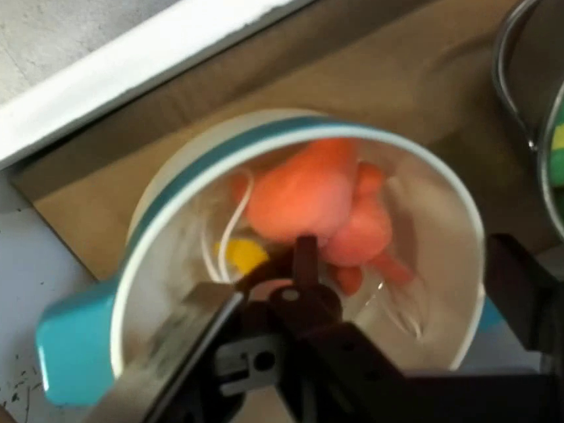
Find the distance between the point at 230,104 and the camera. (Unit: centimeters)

20.0 cm.

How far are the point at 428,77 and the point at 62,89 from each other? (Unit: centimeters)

12.9 cm.

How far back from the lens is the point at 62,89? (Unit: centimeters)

13.1 cm.

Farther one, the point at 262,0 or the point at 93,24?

The point at 93,24.

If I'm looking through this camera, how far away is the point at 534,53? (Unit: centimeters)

15.4 cm.

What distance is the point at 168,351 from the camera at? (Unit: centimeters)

9.9 cm.

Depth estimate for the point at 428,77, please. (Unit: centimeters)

18.6 cm.

